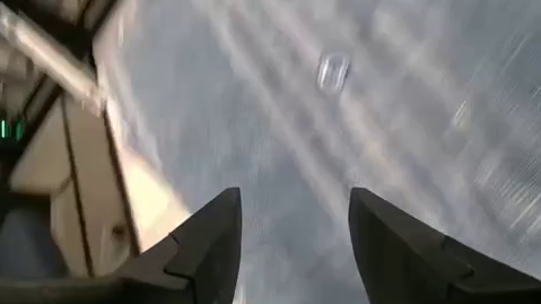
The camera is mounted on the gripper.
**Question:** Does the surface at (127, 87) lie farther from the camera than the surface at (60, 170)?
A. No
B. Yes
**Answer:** A

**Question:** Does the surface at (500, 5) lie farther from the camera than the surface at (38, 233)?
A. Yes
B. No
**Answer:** B

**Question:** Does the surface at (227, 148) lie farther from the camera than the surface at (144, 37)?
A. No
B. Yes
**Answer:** A

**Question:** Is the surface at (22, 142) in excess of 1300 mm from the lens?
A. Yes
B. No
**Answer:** B

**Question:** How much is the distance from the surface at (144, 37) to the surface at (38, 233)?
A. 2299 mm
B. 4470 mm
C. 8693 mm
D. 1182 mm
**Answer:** D

